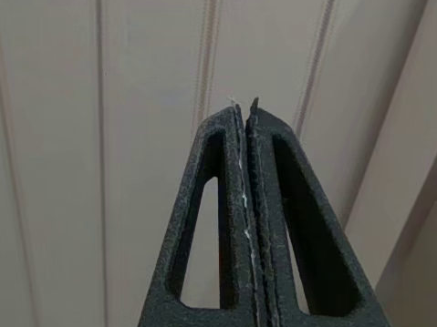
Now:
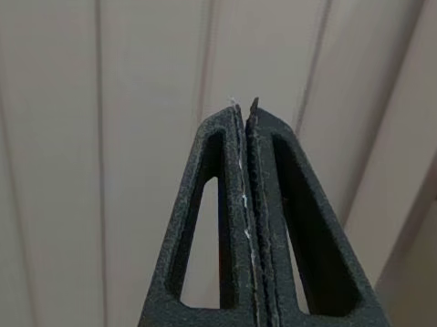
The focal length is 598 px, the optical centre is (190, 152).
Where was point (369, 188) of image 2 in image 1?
[370, 187]
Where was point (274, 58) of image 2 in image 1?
[275, 56]
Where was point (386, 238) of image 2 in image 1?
[388, 237]
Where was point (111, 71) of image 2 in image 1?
[112, 69]
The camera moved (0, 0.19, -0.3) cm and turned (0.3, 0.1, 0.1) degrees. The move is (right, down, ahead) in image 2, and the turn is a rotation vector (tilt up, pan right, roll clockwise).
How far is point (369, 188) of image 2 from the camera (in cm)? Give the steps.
Same point in image 1: (370, 187)
Lens distortion: small
With the camera's turn undone = (370, 187) rotated by (-0.3, -0.1, -0.1) degrees = (369, 190)
Shift in y = 190 − 188 = 2 px, too small to triangulate
Depth by eye ≈ 69.3 cm
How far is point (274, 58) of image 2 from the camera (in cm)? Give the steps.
Same point in image 1: (275, 56)
Lens distortion: small
With the camera's turn undone = (275, 56) rotated by (-0.3, -0.1, -0.1) degrees = (274, 59)
Shift in y = 59 − 58 = 1 px, too small to triangulate
Depth by eye ≈ 65.2 cm
